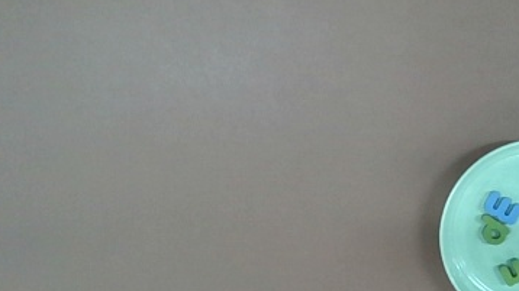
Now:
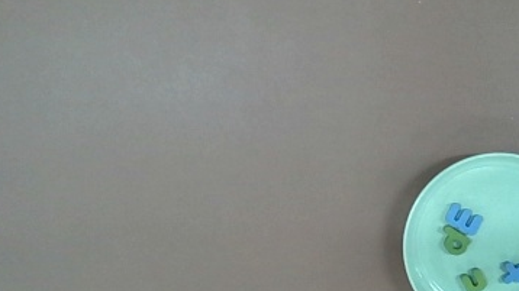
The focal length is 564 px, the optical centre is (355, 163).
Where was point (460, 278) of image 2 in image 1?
[498, 269]
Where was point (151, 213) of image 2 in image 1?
[182, 200]
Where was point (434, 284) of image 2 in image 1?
[471, 275]
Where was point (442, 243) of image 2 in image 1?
[480, 233]
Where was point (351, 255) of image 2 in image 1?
[385, 244]
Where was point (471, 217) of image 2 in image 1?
[511, 206]
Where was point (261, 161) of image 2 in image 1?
[293, 147]
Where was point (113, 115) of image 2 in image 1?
[144, 100]
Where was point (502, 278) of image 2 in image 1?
out of view
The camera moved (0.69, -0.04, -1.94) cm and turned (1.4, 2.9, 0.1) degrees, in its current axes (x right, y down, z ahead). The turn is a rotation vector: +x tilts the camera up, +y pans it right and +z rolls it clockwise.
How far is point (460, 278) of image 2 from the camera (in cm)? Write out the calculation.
Match in image 1: (498, 269)
Lens distortion: small
With the camera's turn undone = (498, 269) rotated by (-1.4, -2.9, -0.1) degrees = (469, 282)
Parallax in x = 469 - 460 = 9 px, too small to triangulate
Depth: about 61.8 cm
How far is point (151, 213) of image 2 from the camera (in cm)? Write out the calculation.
Match in image 1: (182, 200)
Lens distortion: small
With the camera's turn undone = (182, 200) rotated by (-1.4, -2.9, -0.1) degrees = (150, 215)
Parallax in y = 215 - 213 = 2 px, too small to triangulate
Depth: about 62.1 cm
